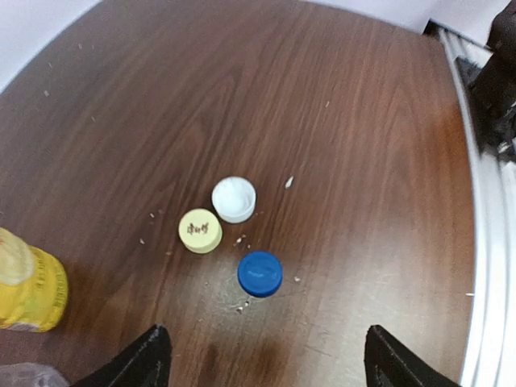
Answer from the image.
Would turning the camera left reduce the error in centring the yellow-orange plastic bottle seen at x=33, y=277?
Answer:
Yes
In the camera's image, would moving the yellow-orange plastic bottle seen at x=33, y=277 straight to the right head it toward the blue cap seen at x=260, y=270?
Answer:
Yes
